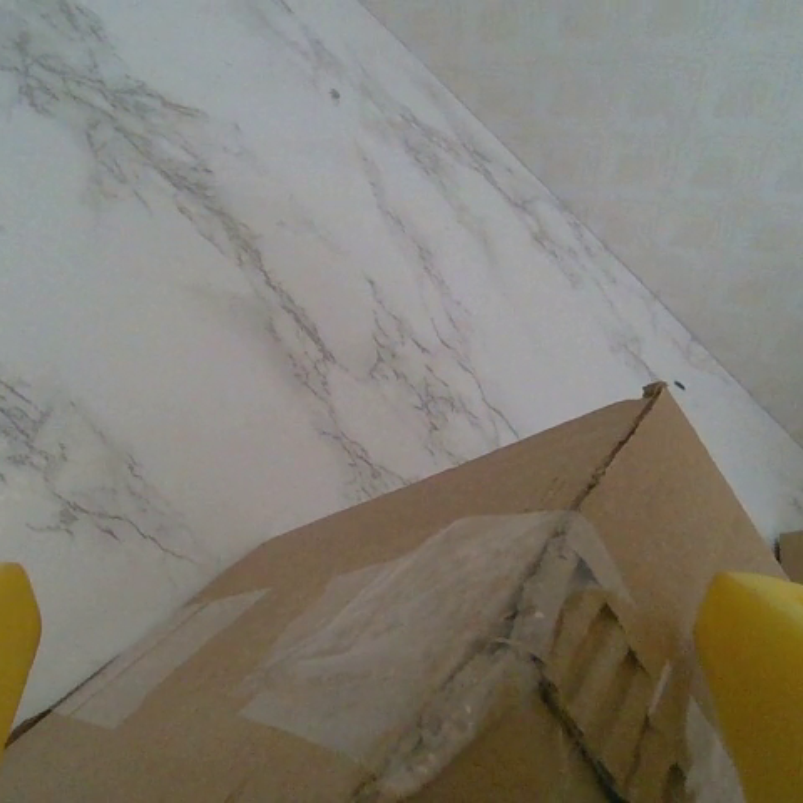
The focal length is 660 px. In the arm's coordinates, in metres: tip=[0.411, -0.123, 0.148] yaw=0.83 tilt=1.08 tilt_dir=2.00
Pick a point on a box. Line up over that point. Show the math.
Box: pixel (169, 723)
Where the gripper would land: (365, 602)
Gap right in the image ≈ -0.011 m
Gap up in the image ≈ -0.017 m
Image right, in the arm's axes = (cos(yaw), sin(yaw)) = (cos(0.83), sin(0.83)) = (0.675, 0.738)
Image up, in the arm's axes = (-sin(yaw), cos(yaw)) = (-0.738, 0.675)
Move = gap right × image right + gap up × image up = -0.011 × (0.675, 0.738) + (-0.017) × (-0.738, 0.675) = (0.005, -0.020) m
Target = tip + move = (0.411, -0.123) + (0.005, -0.020) = (0.416, -0.143) m
Length of the move = √(0.005² + (-0.020)²) = 0.021 m
Already lined up (within 0.02 m)? 0.021 ≥ 0.02, so no
